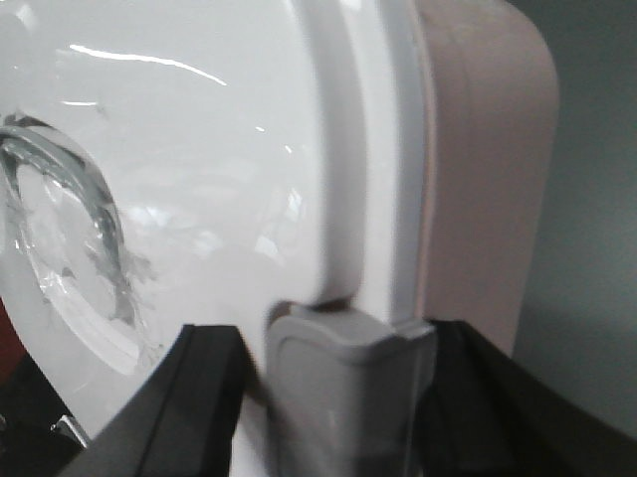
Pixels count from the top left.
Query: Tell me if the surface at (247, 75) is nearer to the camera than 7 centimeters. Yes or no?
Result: No.
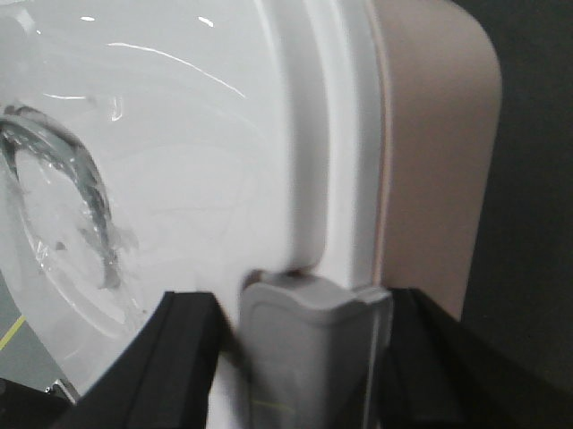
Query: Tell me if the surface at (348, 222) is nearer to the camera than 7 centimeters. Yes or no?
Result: No.
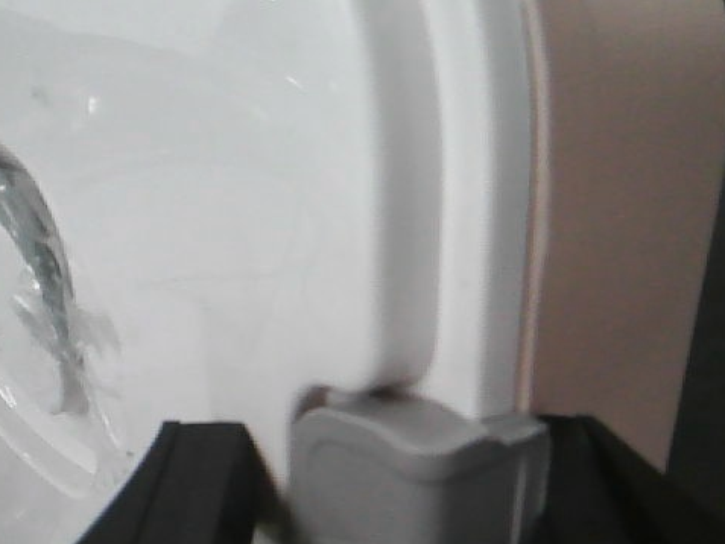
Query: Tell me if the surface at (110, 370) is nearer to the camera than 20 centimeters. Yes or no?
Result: Yes.
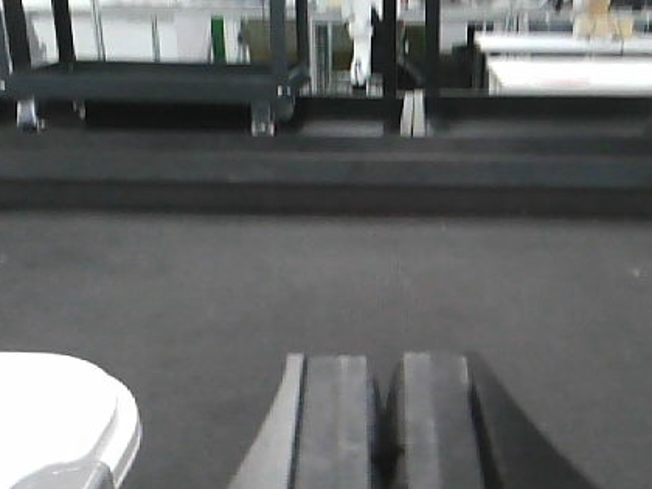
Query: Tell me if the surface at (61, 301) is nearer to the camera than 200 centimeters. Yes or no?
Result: Yes.
